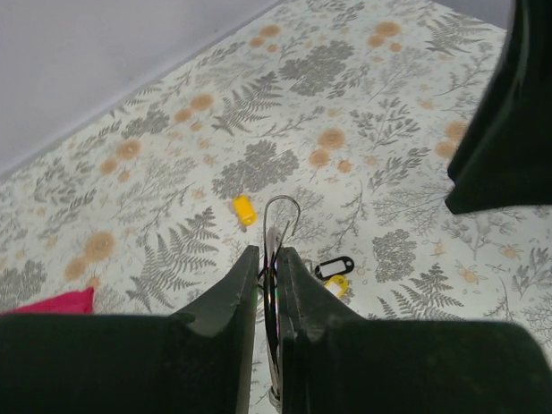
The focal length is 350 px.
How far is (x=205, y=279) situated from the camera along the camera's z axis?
434 mm

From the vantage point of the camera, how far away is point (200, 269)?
441 millimetres

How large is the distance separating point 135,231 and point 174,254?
73 millimetres

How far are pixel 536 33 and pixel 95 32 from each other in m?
0.625

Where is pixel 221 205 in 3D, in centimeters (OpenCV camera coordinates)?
(-7.6, -0.2, 48.8)

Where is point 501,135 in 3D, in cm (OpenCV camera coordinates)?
(9.7, -3.1, 14.9)

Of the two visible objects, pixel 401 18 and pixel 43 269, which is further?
pixel 401 18

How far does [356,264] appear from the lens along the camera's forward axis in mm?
419

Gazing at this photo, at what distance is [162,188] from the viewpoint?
0.516 meters

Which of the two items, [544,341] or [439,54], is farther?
[439,54]

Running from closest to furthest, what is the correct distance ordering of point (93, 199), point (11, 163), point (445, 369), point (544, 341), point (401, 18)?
point (445, 369) < point (544, 341) < point (93, 199) < point (11, 163) < point (401, 18)

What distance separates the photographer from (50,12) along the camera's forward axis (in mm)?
503

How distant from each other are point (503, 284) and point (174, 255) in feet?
1.300

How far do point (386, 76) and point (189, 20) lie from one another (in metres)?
0.378

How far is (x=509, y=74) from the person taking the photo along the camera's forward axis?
15.8 cm

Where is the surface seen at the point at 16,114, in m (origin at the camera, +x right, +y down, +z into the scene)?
(-0.418, -0.148, 0.554)

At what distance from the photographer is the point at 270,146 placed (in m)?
0.531

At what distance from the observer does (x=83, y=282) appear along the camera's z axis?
0.452m

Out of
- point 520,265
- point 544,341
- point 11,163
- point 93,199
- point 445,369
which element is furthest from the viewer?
point 11,163

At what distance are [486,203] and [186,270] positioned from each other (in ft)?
1.169

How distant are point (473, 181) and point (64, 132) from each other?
2.151 ft

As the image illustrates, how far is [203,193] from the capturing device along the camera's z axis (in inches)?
19.76

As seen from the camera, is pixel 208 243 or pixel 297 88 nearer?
pixel 208 243
